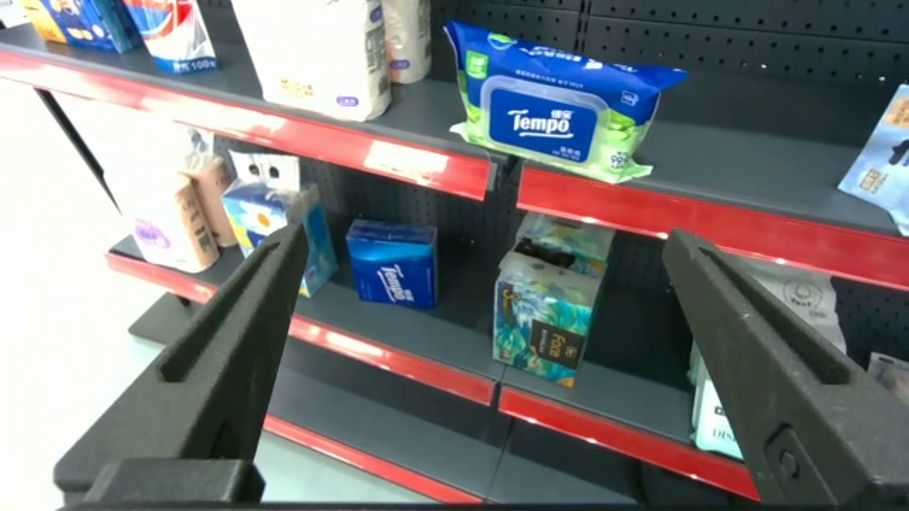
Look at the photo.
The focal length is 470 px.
The real width of the small blue box at x=391, y=263 is roughly 6 in.
The Euclidean distance from the teal box at x=548, y=304 to the small blue box at x=391, y=263 measures 12 in.
Weighing the small blue box at x=391, y=263 against the teal box at x=548, y=304 for camera distance, the nearer is the teal box.
